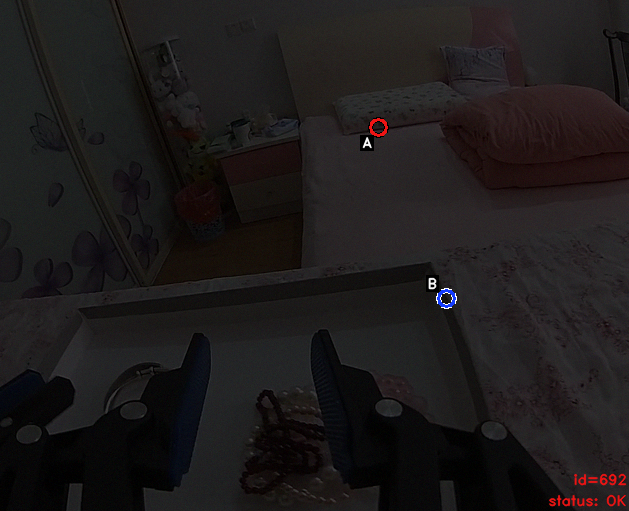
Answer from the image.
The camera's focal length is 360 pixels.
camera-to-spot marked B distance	0.2 meters
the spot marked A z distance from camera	1.6 meters
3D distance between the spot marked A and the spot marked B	1.5 meters
